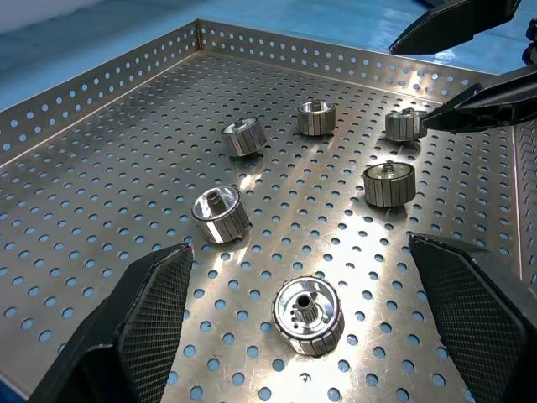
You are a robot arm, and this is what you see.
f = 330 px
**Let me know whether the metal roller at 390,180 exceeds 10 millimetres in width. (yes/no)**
yes

